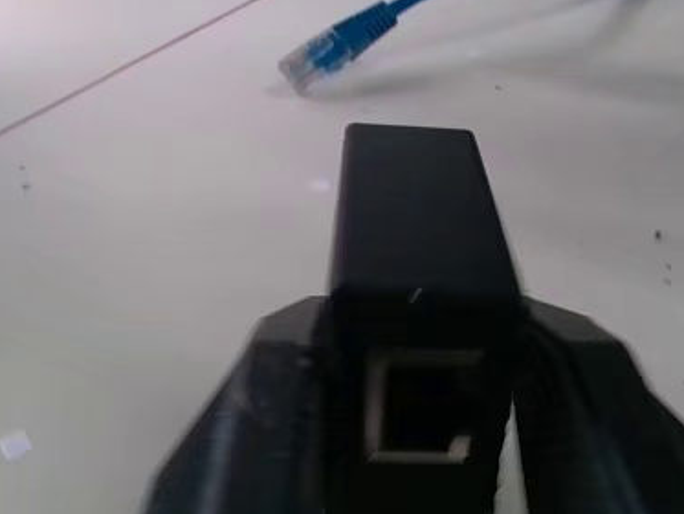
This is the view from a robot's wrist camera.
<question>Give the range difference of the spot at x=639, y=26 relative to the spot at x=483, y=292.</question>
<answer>About 177 millimeters.</answer>
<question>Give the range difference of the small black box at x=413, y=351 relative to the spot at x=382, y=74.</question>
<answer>About -160 millimeters.</answer>
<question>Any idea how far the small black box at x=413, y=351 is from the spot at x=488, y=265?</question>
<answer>About 14 millimeters.</answer>
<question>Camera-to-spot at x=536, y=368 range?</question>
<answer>About 81 millimeters.</answer>
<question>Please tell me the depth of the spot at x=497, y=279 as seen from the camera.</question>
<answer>About 79 millimeters.</answer>
